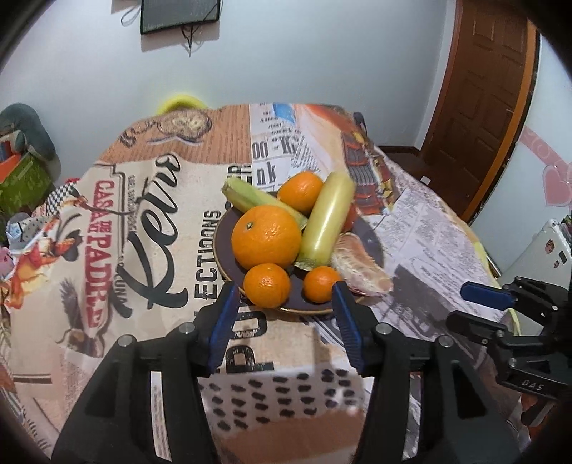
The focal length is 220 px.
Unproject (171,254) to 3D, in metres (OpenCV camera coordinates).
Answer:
(-0.132, 0.028, 0.227)

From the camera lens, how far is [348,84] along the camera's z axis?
1217mm

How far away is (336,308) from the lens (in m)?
0.105

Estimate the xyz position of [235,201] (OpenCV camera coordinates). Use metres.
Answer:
(-0.060, -0.034, 0.253)

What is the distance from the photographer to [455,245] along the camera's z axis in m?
0.282

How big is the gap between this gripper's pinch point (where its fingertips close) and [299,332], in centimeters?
8.0

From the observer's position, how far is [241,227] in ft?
0.642

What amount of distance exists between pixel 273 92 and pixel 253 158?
1000 millimetres

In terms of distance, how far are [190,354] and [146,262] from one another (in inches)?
7.62

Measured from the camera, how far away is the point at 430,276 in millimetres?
239

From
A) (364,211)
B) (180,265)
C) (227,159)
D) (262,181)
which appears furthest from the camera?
(227,159)

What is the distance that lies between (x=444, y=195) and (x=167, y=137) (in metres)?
1.921

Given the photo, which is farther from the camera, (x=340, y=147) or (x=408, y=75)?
(x=408, y=75)

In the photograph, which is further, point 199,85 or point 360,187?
point 199,85

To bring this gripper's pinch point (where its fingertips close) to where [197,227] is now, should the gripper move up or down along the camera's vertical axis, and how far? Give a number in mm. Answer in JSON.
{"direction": "up", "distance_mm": 38}

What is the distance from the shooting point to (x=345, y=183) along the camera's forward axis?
228 millimetres

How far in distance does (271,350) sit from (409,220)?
275mm

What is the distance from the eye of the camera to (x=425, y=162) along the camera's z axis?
180.8 cm

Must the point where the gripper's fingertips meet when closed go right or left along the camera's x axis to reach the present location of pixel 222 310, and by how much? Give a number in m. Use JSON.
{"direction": "left", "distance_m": 0.028}

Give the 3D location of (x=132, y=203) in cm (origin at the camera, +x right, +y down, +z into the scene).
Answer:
(-23.0, -3.9, 26.8)

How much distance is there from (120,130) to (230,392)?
1361 mm

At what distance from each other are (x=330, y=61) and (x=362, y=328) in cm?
148.7

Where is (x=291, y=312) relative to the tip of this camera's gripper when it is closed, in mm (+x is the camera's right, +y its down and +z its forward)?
(4, 33, 42)

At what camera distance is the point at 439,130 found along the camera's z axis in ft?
4.992

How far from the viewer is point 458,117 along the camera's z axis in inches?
50.25

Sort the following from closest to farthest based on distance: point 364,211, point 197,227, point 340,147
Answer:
point 197,227 < point 364,211 < point 340,147

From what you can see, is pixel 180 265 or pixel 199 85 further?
pixel 199 85
